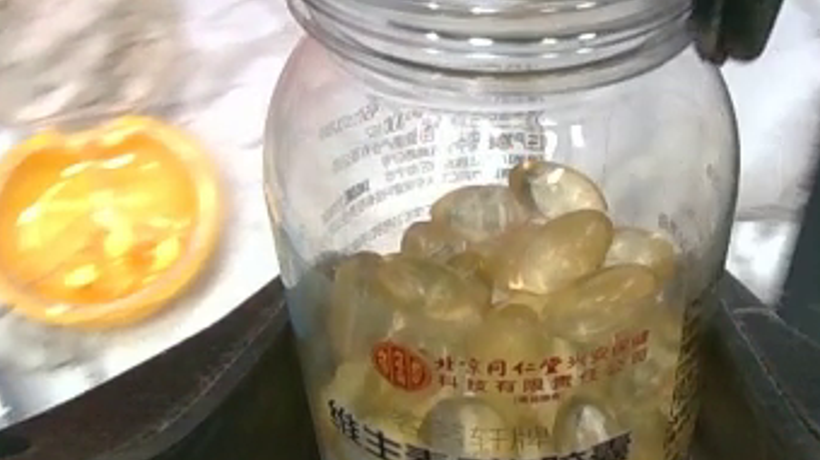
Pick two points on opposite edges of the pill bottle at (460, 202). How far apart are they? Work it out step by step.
Physical size ≈ 4.7 cm
Endpoints: (268, 202), (731, 202)
Size in pixels = 731 - 268 = 463 px
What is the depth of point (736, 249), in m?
0.359
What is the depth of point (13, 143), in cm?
32.5
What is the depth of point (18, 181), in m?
0.306
